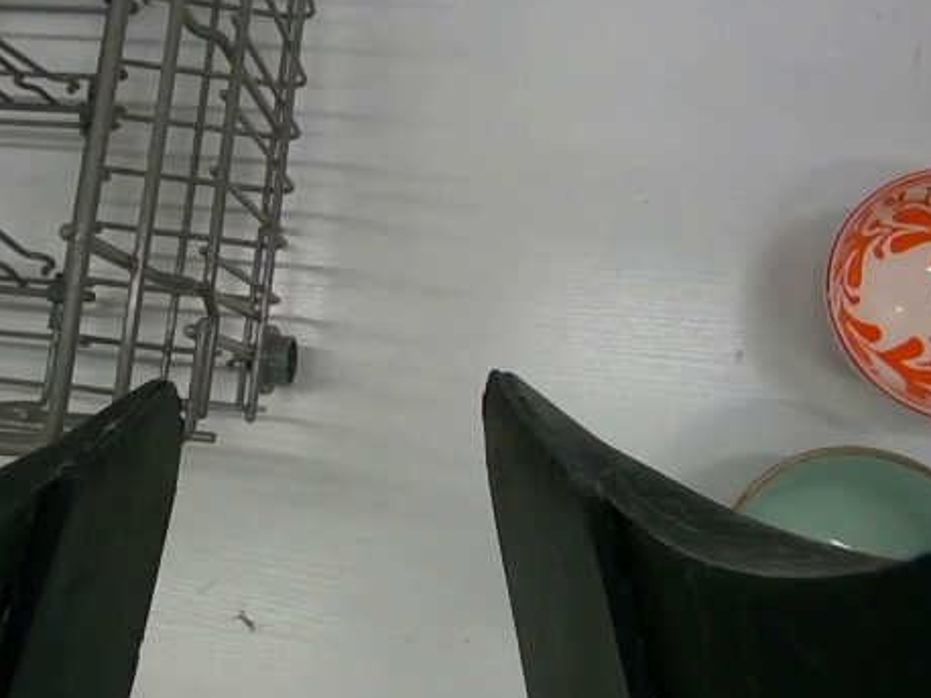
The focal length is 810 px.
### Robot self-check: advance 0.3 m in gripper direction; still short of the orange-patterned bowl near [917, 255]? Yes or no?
no

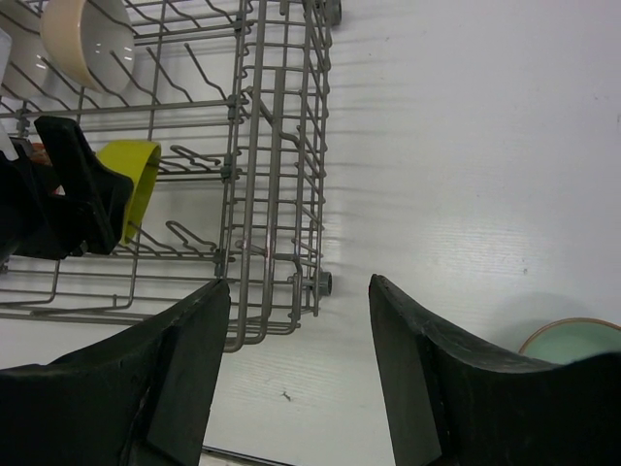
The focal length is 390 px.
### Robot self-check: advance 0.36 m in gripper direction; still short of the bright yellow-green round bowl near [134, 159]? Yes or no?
no

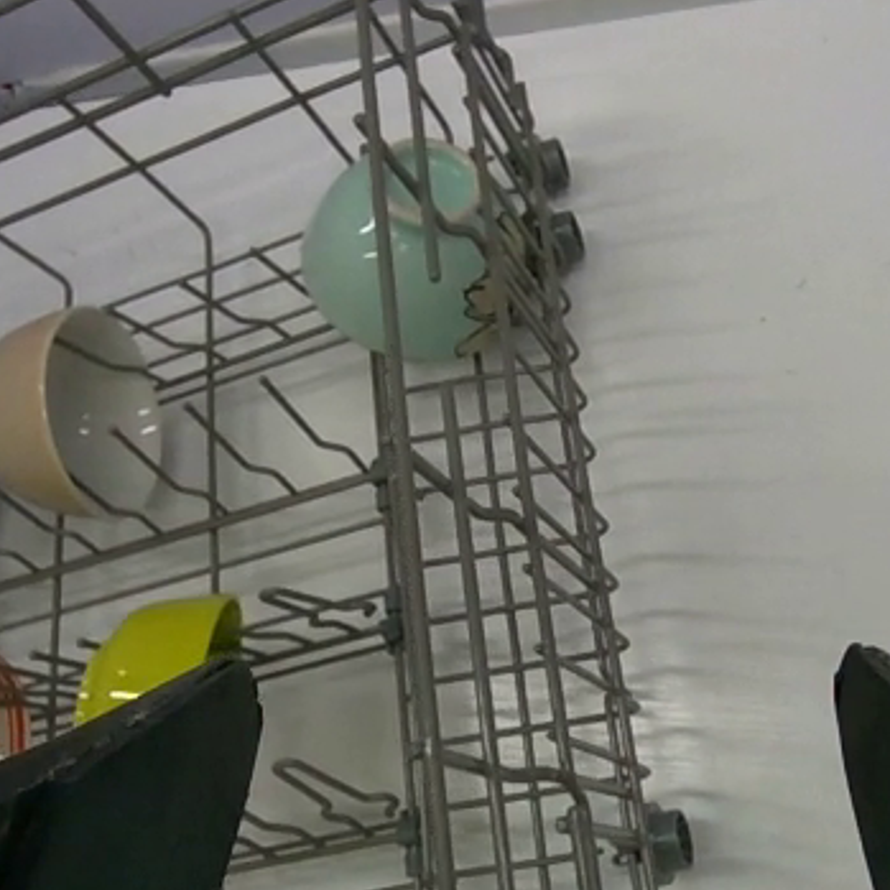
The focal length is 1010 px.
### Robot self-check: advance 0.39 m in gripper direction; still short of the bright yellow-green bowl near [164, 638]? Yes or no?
no

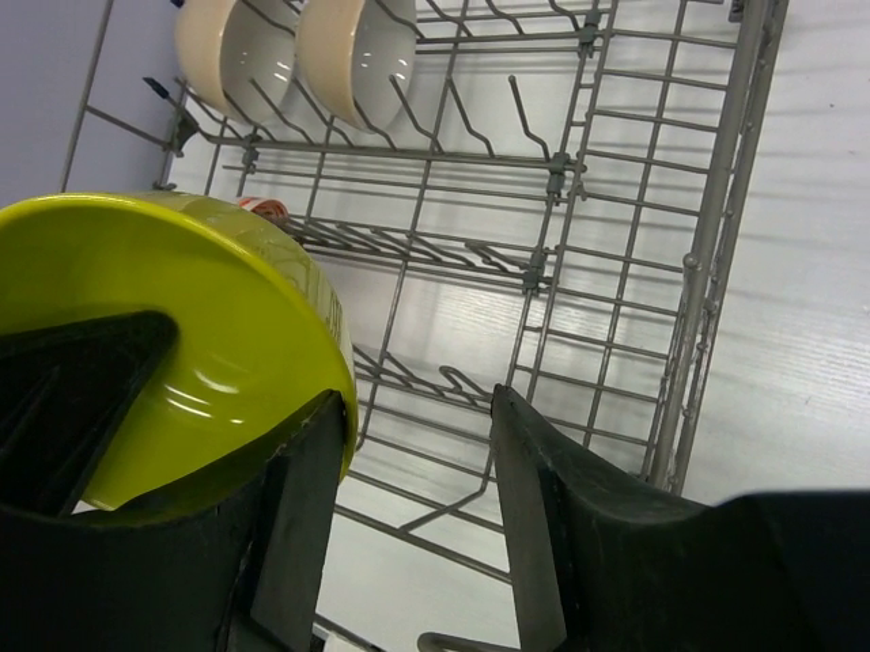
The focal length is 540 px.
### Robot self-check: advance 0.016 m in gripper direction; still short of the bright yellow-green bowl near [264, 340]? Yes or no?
yes

